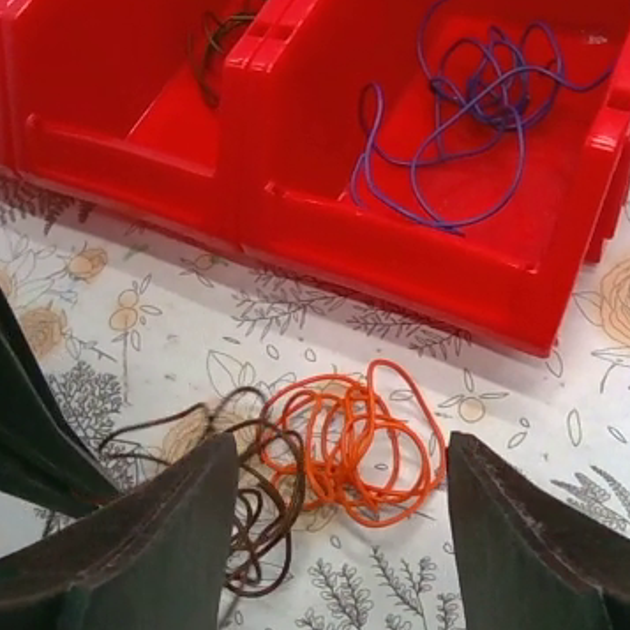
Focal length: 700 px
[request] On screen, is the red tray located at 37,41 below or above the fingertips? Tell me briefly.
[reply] In the photo, the red tray located at 37,41 is above the fingertips.
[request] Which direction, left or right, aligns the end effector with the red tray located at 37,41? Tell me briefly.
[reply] From what I can see, left.
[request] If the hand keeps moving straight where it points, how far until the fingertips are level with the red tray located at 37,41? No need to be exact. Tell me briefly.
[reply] 197 millimetres forward.
